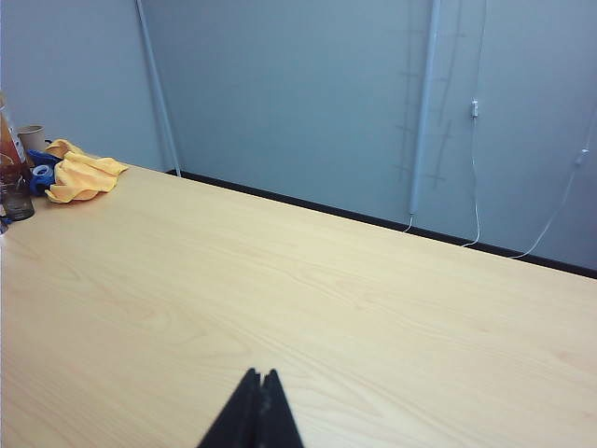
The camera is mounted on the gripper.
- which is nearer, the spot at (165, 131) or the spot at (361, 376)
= spot at (361, 376)
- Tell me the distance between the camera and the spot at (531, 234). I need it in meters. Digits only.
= 1.98
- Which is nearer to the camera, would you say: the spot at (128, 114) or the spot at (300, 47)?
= spot at (300, 47)
